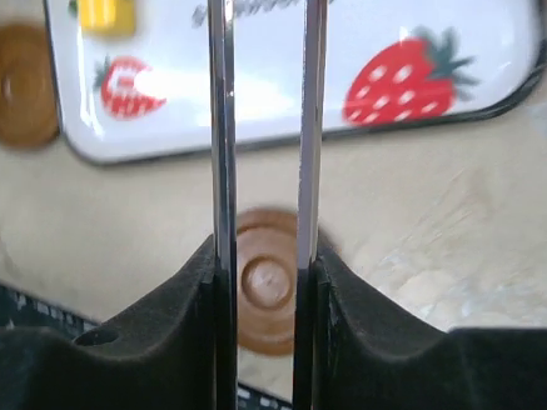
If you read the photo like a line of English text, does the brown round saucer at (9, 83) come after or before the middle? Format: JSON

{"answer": "before"}

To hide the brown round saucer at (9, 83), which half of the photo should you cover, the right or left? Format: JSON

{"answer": "left"}

